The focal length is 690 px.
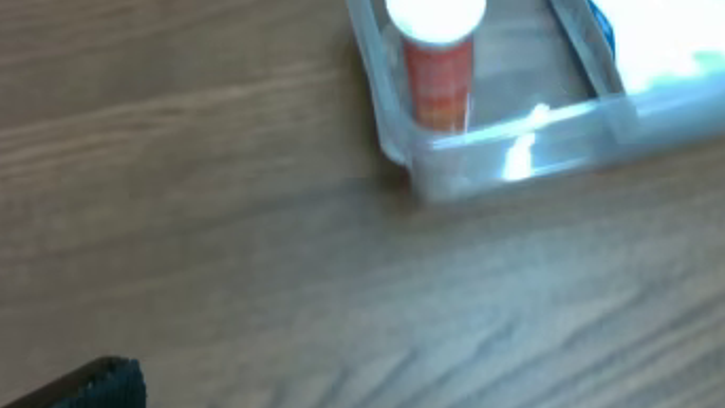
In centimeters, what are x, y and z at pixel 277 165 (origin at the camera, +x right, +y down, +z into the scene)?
(-4.2, -2.0, 36.5)

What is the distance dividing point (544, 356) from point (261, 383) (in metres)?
0.132

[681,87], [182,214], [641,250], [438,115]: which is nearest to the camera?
[681,87]

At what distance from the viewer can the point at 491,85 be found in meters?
0.368

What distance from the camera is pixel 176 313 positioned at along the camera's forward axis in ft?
1.134

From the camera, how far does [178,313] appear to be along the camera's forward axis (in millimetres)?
345

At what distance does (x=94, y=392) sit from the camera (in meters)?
0.091

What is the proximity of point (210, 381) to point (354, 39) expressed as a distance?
19.1 centimetres

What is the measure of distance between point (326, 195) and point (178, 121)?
8.9cm

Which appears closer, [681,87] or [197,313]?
[681,87]

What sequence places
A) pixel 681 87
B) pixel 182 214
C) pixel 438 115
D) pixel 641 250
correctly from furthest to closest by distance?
1. pixel 182 214
2. pixel 641 250
3. pixel 438 115
4. pixel 681 87

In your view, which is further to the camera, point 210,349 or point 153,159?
point 153,159

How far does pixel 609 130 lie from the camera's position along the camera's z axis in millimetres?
314

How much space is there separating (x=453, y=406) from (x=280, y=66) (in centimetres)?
19.9

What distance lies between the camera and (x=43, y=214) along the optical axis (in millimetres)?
367

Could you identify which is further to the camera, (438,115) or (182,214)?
(182,214)

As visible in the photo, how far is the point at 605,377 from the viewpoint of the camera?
1.040 ft

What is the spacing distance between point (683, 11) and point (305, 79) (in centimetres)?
20.3

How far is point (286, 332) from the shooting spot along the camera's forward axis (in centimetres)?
33.8

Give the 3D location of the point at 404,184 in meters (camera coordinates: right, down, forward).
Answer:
(0.023, -0.010, 0.355)

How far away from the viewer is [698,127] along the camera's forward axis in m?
0.343

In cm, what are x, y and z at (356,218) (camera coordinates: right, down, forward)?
(-0.2, 0.7, 35.2)

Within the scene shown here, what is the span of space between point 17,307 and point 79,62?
5.17 inches
